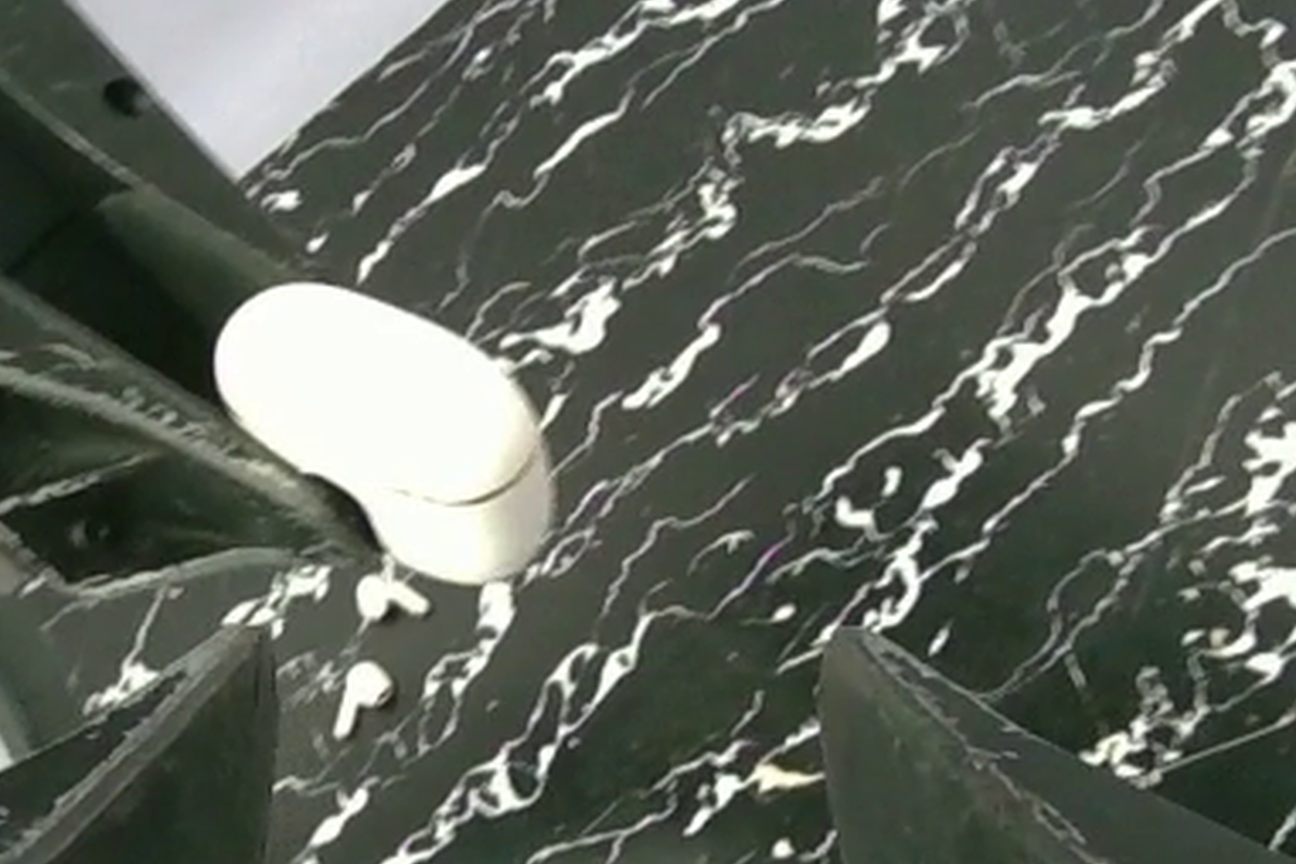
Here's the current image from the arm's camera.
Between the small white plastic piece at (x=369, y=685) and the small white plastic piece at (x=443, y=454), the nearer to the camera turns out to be the small white plastic piece at (x=443, y=454).
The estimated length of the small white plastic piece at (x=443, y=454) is 5.6 cm.
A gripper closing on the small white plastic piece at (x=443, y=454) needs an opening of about 2.7 cm.
